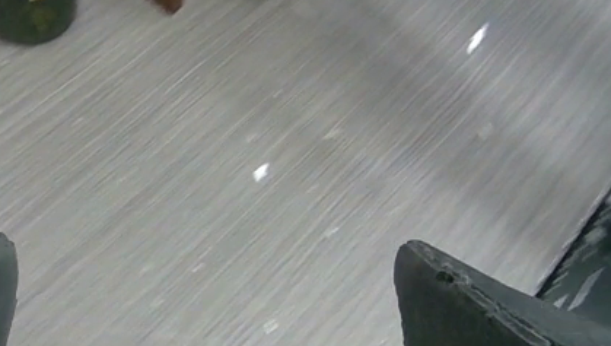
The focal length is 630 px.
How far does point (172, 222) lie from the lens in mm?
403

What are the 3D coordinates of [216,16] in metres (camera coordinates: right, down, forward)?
(-0.070, -0.121, 0.486)

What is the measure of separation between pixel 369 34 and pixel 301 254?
20.1 cm

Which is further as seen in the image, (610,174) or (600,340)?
(610,174)

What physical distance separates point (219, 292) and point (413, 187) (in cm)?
16.3

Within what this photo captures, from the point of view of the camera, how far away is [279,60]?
48.4 centimetres

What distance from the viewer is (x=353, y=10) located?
0.526 metres

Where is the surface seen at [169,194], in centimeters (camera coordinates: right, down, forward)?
(-9.1, 1.5, 41.2)

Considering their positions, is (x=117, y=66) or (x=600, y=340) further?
(x=117, y=66)

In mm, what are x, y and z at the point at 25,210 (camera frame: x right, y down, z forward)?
(-177, 24, 378)

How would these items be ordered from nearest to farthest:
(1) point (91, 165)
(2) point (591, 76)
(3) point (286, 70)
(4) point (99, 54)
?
(1) point (91, 165) → (4) point (99, 54) → (3) point (286, 70) → (2) point (591, 76)

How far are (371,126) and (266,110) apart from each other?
3.14 inches

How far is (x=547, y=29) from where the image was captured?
57.4 cm

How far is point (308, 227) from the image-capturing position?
42.9 centimetres

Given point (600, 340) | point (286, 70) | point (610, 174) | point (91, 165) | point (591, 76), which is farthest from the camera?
point (591, 76)

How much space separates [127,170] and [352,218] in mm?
156

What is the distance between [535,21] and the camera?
576mm

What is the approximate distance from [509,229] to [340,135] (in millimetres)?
137

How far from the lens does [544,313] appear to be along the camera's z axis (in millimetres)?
101

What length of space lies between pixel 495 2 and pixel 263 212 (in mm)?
297

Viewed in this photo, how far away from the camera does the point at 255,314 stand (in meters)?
0.393

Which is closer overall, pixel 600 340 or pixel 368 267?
pixel 600 340

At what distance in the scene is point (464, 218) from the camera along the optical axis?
466 millimetres
